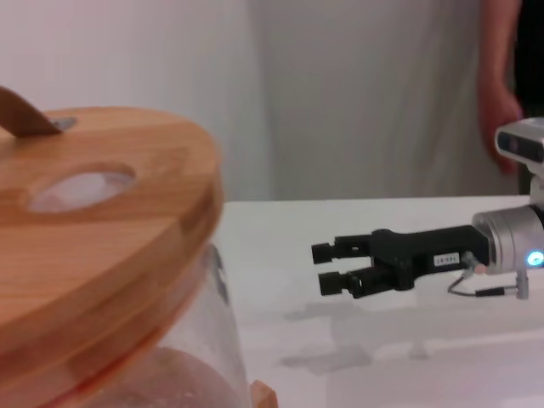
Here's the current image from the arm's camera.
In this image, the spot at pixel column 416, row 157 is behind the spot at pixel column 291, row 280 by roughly 45.0 centimetres.
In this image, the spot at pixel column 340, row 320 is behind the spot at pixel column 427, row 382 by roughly 7.5 centimetres.
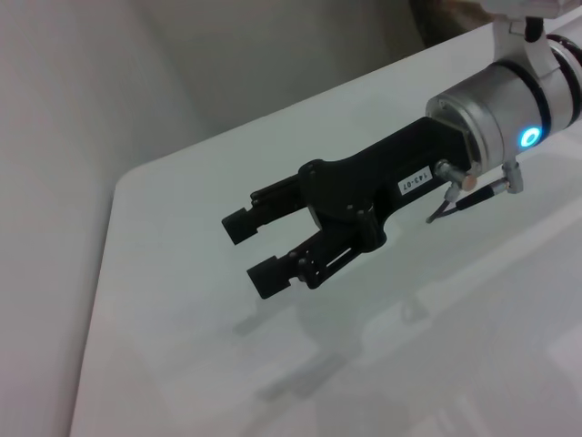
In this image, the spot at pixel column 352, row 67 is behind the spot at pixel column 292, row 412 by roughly 59.6 centimetres.
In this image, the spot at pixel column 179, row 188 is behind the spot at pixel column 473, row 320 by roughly 18.9 centimetres.
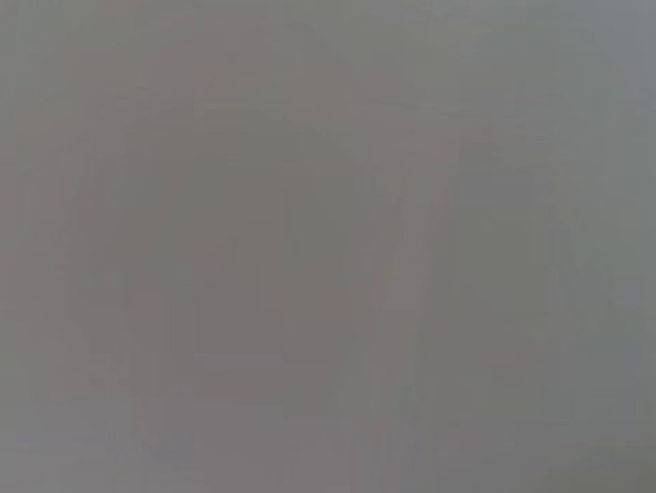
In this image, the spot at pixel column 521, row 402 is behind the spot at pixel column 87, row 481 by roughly 5.0 centimetres.
